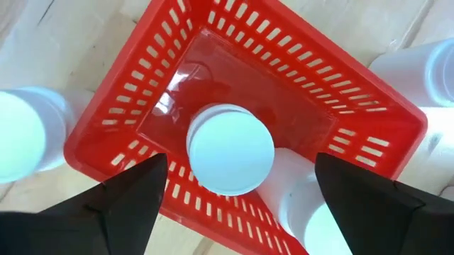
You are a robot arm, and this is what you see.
### Which horizontal and vertical shift centers the end effector on the red basket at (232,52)? No need to be exact.
6 mm to the left, 48 mm up

### Along the viewing direction, how far away is the red basket? No need to be exact.
160 mm

